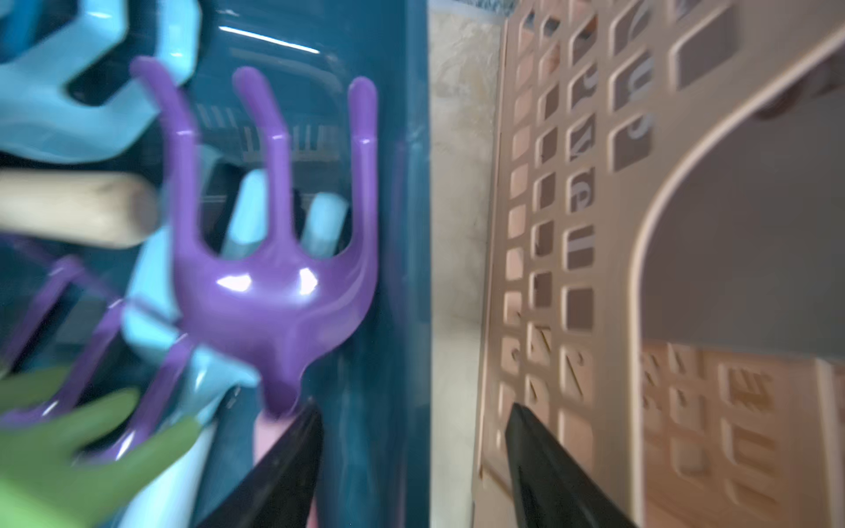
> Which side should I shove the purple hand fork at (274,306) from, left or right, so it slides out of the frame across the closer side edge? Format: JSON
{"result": "right"}
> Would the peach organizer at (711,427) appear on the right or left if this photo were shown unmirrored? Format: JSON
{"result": "right"}
